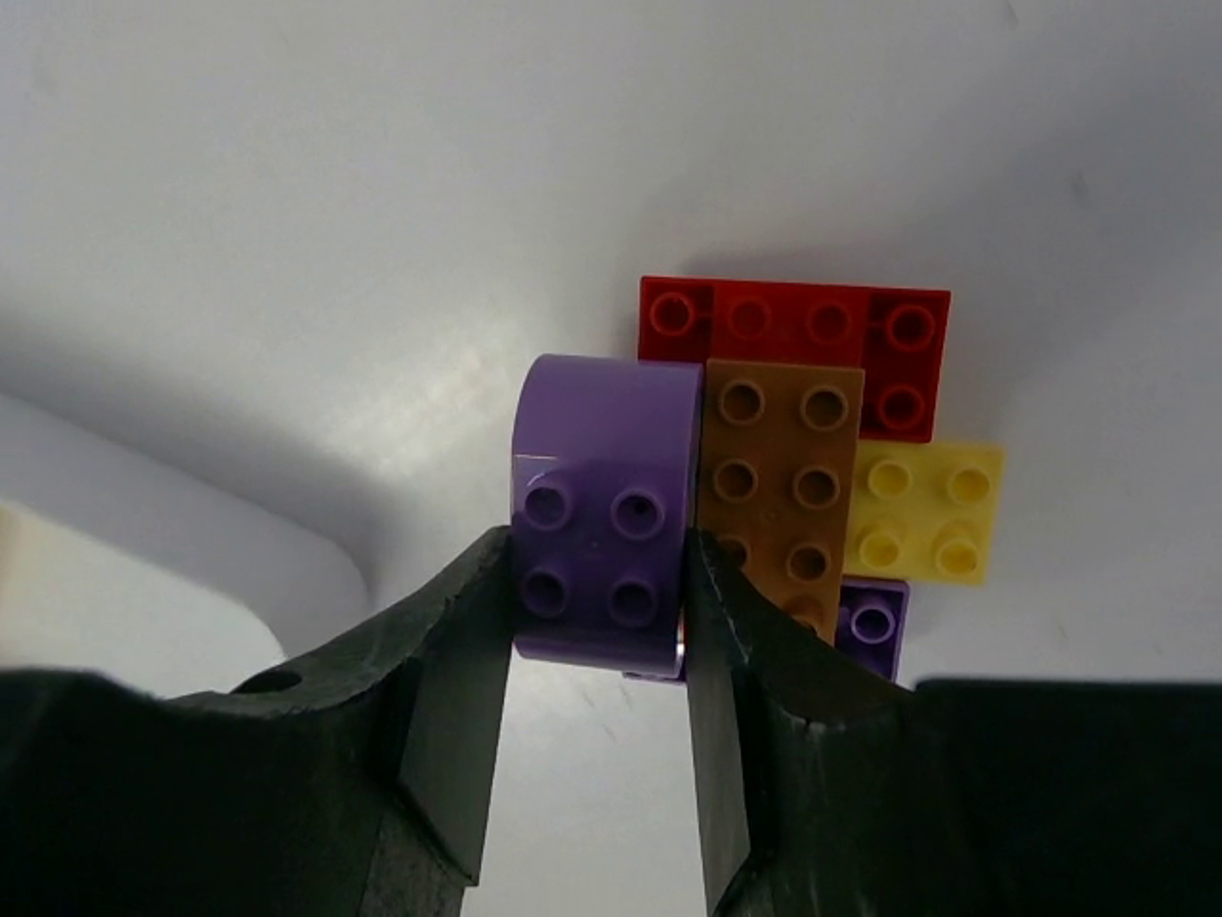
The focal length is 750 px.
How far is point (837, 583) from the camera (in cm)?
15.2
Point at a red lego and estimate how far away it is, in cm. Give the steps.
Position in the image: (902, 362)
Endpoints: (893, 439), (910, 291)
Apparent size = √((910 - 893)² + (439 - 291)²) = 149 px
Real size ≈ 3.1 cm
Distance = focal length × real size / apparent size = 750 × 3.1 / 149 = 15.6 cm
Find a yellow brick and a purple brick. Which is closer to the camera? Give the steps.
Yellow brick: at (923, 507), depth ≈ 15.9 cm
Purple brick: at (604, 428), depth ≈ 13.1 cm
Compare the depths: 13.1 < 15.9
Closer to the camera: purple brick
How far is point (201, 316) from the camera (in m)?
0.193
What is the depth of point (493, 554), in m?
0.127
